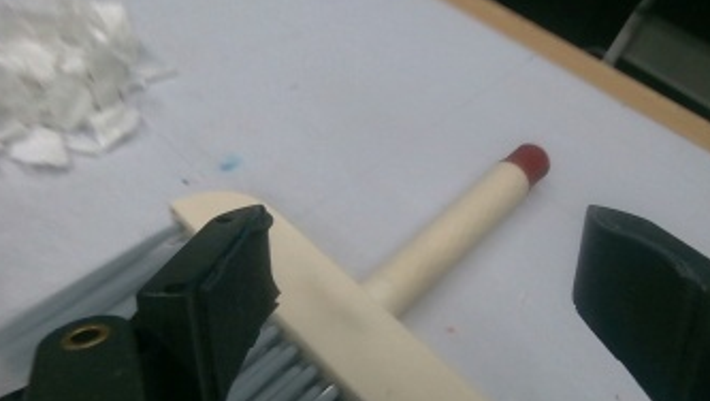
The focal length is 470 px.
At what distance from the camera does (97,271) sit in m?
0.182

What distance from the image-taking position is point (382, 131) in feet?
0.889

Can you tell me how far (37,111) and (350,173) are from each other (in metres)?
0.151

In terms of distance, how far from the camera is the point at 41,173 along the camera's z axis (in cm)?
20.8

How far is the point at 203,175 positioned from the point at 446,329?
0.132 metres

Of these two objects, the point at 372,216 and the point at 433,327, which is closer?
the point at 433,327

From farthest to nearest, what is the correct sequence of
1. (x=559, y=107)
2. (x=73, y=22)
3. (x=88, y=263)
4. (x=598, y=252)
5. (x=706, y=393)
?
(x=559, y=107) > (x=73, y=22) > (x=88, y=263) > (x=598, y=252) > (x=706, y=393)

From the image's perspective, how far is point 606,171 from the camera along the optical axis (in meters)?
0.285

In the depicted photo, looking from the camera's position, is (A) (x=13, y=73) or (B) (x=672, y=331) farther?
(A) (x=13, y=73)

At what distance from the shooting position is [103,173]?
0.214 m

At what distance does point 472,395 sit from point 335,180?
0.406ft

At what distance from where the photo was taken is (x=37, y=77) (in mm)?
246

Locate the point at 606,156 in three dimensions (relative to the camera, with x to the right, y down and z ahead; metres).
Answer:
(0.166, -0.029, 0.296)

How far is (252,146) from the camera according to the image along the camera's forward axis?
0.243 m

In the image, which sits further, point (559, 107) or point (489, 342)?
point (559, 107)

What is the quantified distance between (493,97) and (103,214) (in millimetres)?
246

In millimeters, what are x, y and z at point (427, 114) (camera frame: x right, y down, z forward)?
(46, -54, 291)

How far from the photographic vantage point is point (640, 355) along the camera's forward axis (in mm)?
76

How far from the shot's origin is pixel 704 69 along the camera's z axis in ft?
4.478

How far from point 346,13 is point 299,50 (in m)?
0.070

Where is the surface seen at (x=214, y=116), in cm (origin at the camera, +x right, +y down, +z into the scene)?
(-7.4, -4.4, 25.3)

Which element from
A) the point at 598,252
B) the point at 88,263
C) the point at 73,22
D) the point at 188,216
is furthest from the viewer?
the point at 73,22

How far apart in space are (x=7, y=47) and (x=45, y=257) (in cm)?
14.2
